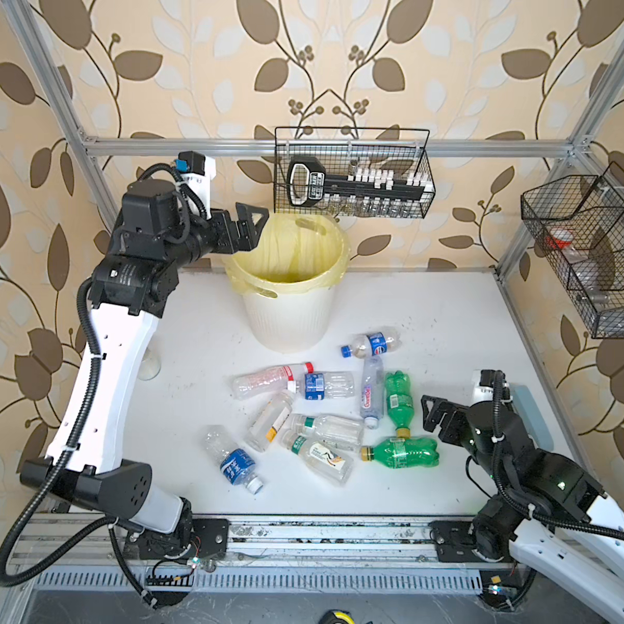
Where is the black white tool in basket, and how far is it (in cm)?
(310, 184), 85.3 cm
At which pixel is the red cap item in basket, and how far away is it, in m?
(560, 237), 0.817 m
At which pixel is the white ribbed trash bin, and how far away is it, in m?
(300, 322), 0.924 m
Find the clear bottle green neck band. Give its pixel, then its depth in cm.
(341, 433), 87.7 cm
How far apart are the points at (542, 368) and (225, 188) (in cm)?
99.3
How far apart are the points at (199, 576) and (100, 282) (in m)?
0.60
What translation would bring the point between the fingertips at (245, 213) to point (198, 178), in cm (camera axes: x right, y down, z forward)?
-5.4, -2.6, -10.0
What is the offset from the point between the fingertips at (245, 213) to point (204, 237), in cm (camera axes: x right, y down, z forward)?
-4.4, 6.0, -10.2
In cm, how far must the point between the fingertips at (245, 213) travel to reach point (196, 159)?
13.6
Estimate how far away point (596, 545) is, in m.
0.48
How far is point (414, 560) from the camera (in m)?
0.74
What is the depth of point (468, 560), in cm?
72.7
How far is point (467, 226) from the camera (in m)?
1.13
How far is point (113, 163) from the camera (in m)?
0.99
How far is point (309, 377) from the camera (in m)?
0.92
